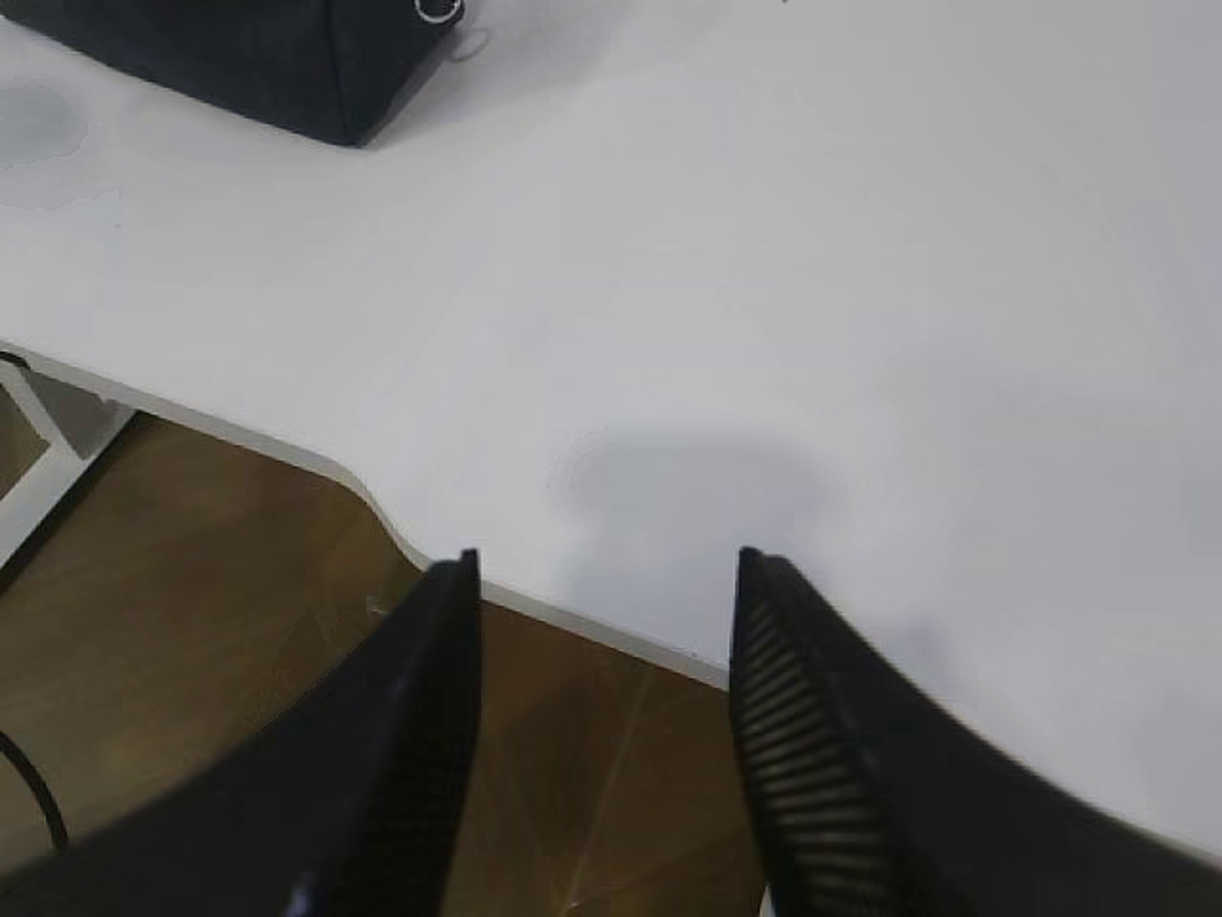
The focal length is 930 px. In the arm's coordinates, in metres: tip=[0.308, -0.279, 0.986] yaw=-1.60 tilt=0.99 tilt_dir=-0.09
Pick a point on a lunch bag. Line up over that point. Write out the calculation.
Lunch bag: at (231, 58)
Going straight down, the gripper lands at: (533, 854)
Error right in the picture ≈ -0.150 m
Error up in the picture ≈ 0.336 m
Picture right, in the arm's axes = (cos(yaw), sin(yaw)) = (cos(-1.60), sin(-1.60)) = (-0.029, -1.000)
Picture up, in the arm's axes = (-sin(yaw), cos(yaw)) = (1.000, -0.029)
Move = error right × picture right + error up × picture up = -0.150 × (-0.029, -1.000) + 0.336 × (1.000, -0.029) = (0.340, 0.140) m
Goal = tip + move = (0.308, -0.279) + (0.340, 0.140) = (0.648, -0.139) m
Length of the move = √(0.340² + 0.140²) = 0.368 m
Lined up before the move (within 0.02 m)? 0.368 ≥ 0.02, so no
